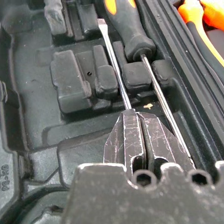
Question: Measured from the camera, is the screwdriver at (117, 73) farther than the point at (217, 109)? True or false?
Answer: true

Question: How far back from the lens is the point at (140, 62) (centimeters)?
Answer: approx. 13.4 cm

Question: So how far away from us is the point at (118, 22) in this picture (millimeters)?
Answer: approx. 152 mm

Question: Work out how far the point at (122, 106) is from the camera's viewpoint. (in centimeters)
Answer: approx. 13.5 cm

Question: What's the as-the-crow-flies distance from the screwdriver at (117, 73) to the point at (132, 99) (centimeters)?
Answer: approx. 2.2 cm

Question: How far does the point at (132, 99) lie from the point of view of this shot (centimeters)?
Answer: approx. 13.4 cm

